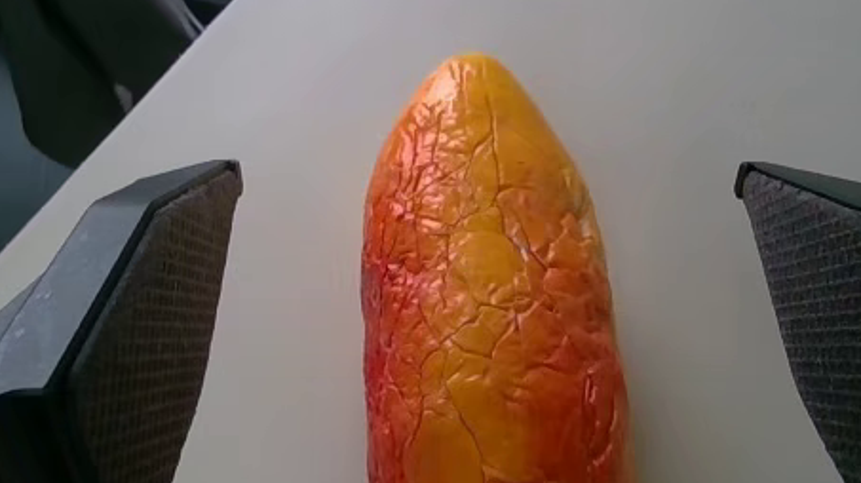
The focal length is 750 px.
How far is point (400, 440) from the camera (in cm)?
11.5
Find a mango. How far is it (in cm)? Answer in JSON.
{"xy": [493, 341], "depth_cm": 11.6}
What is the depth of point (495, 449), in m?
0.11
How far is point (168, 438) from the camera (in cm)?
7.5
